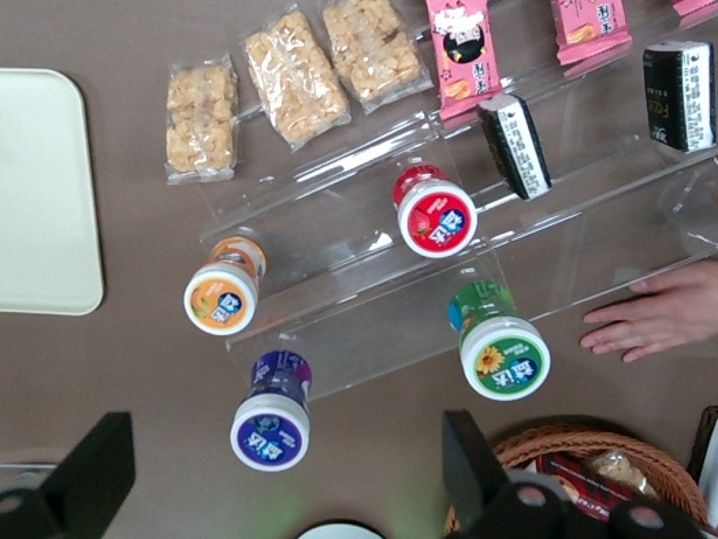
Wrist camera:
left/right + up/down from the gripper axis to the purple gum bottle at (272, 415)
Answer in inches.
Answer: 1.1 inches left and 3.7 inches down.
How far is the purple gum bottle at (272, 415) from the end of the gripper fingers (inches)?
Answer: 8.5 inches.
